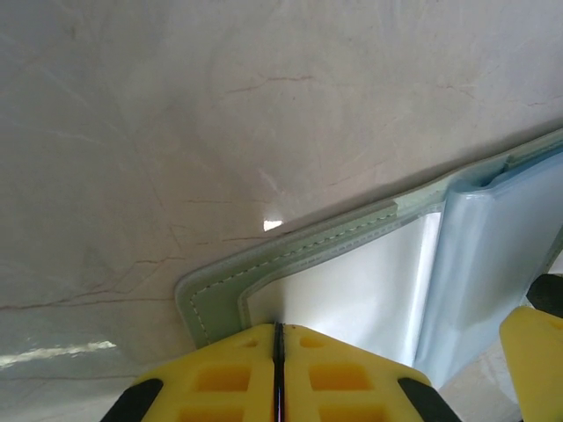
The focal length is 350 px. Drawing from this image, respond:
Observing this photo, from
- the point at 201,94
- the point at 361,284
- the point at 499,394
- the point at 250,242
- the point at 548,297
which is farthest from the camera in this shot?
the point at 499,394

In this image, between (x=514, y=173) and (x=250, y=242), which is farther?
(x=514, y=173)

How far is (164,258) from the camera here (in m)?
0.069

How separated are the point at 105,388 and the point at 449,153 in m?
0.105

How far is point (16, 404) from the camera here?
0.070 meters

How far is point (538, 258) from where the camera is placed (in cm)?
14.8

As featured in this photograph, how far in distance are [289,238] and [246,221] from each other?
0.041 ft

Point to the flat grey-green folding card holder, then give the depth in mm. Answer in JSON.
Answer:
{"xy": [204, 303], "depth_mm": 78}

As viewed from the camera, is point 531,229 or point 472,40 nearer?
point 472,40

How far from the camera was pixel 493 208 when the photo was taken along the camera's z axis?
0.100 metres

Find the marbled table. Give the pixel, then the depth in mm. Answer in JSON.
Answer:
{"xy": [176, 105], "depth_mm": 56}

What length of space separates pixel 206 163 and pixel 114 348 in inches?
1.81

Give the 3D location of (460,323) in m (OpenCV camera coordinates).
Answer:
(0.070, 0.042, 0.131)

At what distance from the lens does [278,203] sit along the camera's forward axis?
2.97 inches

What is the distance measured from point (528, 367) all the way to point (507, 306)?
0.140ft

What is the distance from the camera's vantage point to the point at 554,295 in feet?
0.501

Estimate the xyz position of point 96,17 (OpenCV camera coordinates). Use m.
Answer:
(-0.024, -0.026, 0.046)

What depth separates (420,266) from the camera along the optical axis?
0.372 feet

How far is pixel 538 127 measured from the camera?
0.109 m
